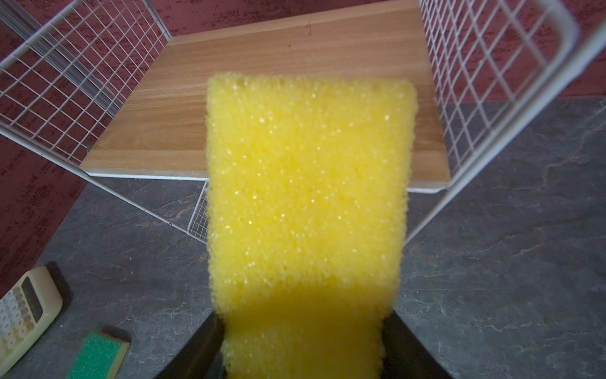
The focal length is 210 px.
(1) Looking at this photo, is pixel (79,172) or pixel (228,212) farther from where the picture was taken?
Solution: pixel (79,172)
(2) Camera-wise, pixel (333,43) or pixel (243,326), which is closer?
Solution: pixel (243,326)
(3) Which of pixel (233,243) and pixel (59,350) is the camera farther from?
Solution: pixel (59,350)
(4) Estimate how far from the lens pixel (67,349) is. (in mm) Number only.
Solution: 361
(5) How far apart, point to point, are pixel (243,326) and pixel (67,349)? (in mm) Number only.
Solution: 528
(6) I'm wondering how far pixel (59,350) is from pixel (233,243). (in mm) Number only.
Solution: 553
